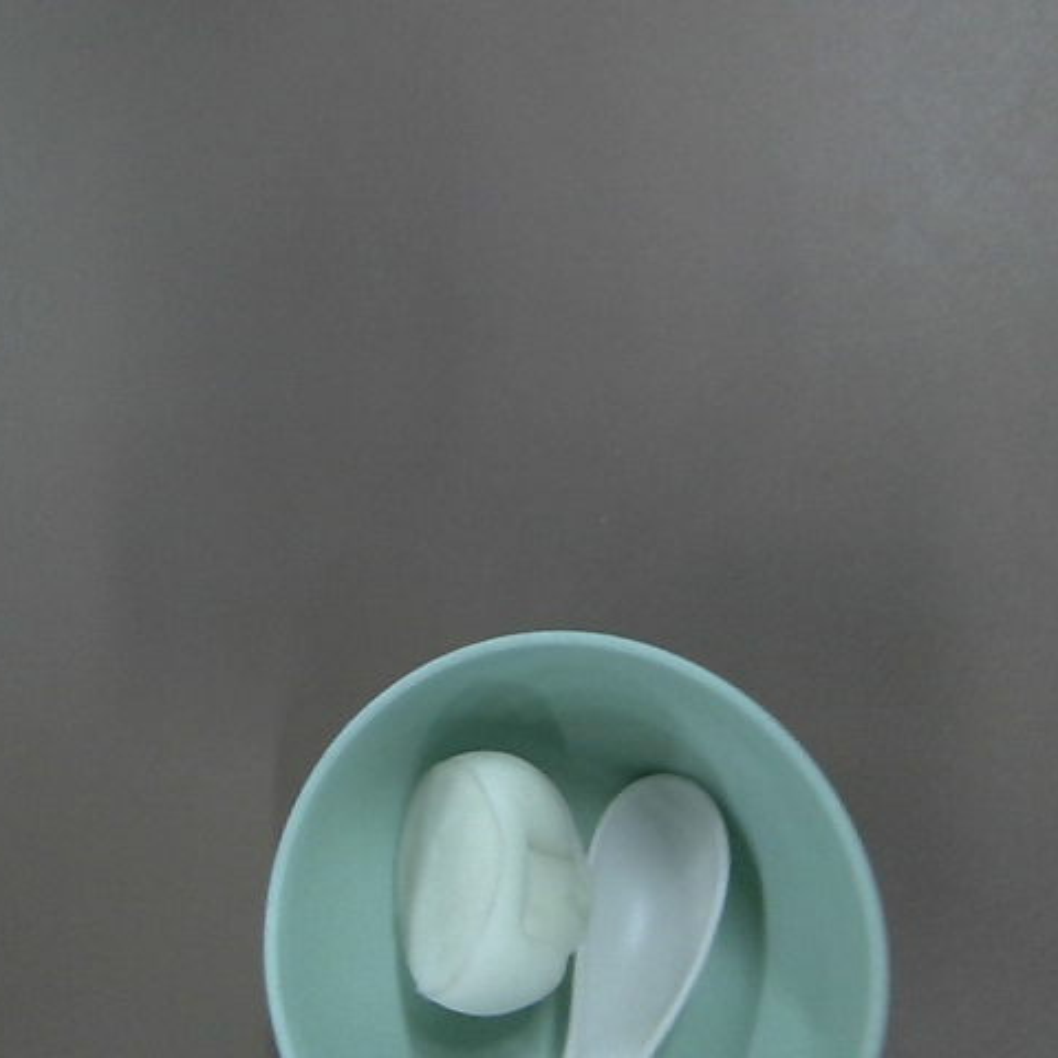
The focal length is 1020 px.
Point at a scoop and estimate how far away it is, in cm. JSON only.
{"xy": [662, 858], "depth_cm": 26.3}
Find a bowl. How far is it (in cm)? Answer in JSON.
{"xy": [602, 710], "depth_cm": 25.0}
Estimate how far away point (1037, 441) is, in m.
0.271
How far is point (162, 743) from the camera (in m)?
0.309
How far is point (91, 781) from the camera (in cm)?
31.2
